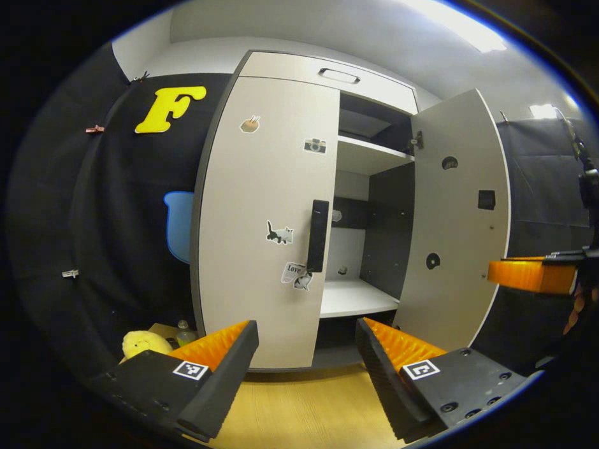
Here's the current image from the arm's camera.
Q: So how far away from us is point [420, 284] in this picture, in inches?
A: The distance between the lens and point [420, 284] is 16.3 in.
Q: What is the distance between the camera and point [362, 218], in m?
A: The range from the camera to point [362, 218] is 0.745 m.
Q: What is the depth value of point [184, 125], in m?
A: The camera sees point [184, 125] at a depth of 0.672 m.
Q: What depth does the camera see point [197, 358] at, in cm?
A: The depth of point [197, 358] is 8.0 cm.
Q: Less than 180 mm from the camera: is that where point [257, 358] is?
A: no
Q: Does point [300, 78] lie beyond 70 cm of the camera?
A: no
